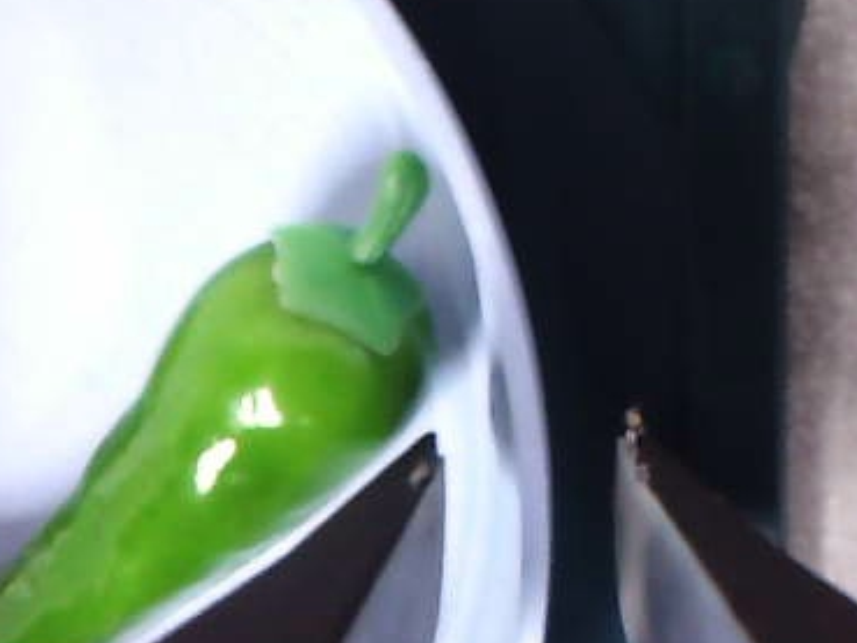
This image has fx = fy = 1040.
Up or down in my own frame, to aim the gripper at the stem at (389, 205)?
up
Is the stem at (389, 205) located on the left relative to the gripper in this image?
yes
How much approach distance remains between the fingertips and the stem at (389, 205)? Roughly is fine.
1 cm
